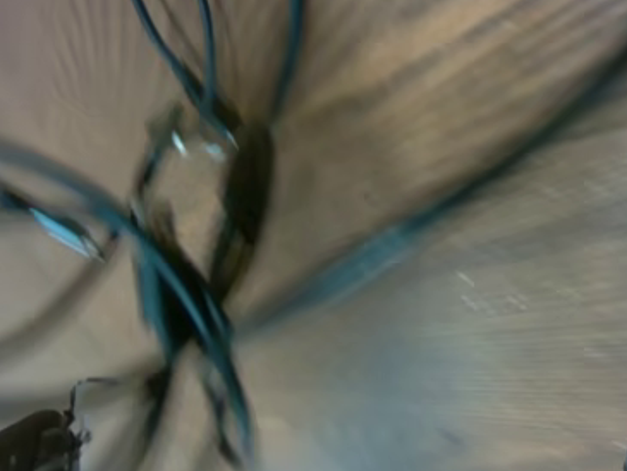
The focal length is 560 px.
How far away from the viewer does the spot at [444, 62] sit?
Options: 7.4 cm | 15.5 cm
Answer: 15.5 cm
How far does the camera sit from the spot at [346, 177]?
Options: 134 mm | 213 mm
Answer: 213 mm
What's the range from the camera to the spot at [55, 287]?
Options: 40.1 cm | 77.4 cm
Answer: 77.4 cm
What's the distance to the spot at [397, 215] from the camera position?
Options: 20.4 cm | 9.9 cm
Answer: 20.4 cm
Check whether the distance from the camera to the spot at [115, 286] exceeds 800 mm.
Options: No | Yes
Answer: No
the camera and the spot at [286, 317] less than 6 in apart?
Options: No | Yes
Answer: No
